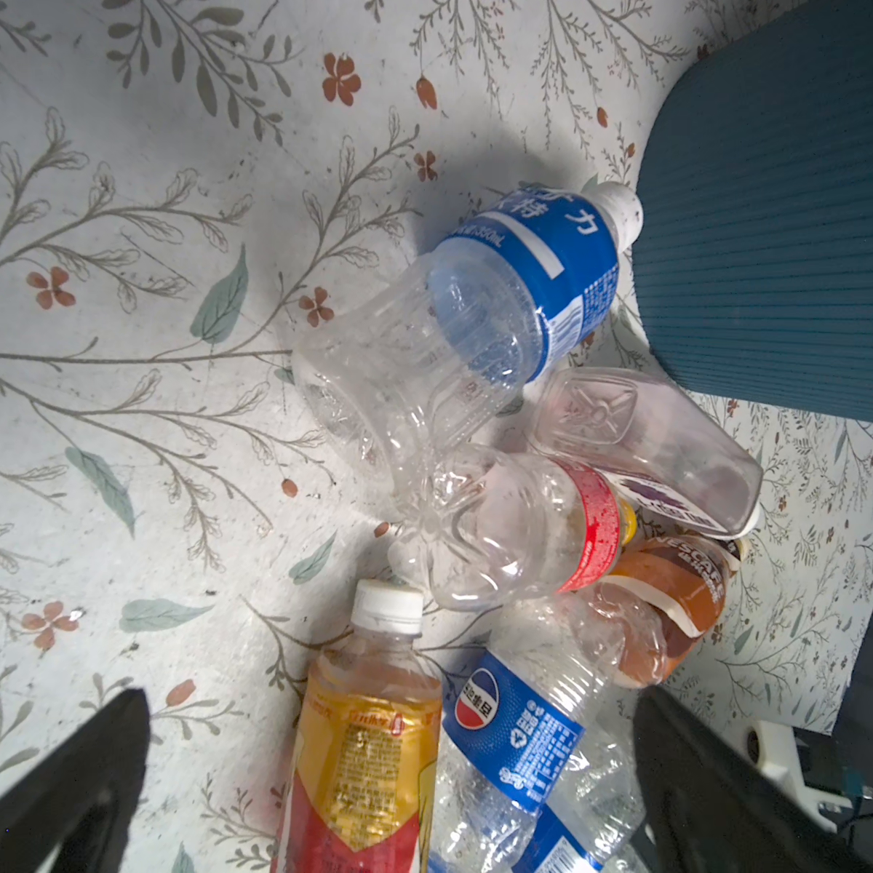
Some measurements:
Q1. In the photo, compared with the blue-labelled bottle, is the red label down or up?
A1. up

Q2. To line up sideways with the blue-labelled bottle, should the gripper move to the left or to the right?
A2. right

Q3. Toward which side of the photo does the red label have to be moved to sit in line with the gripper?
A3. left

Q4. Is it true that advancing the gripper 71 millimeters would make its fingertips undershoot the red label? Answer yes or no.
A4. yes

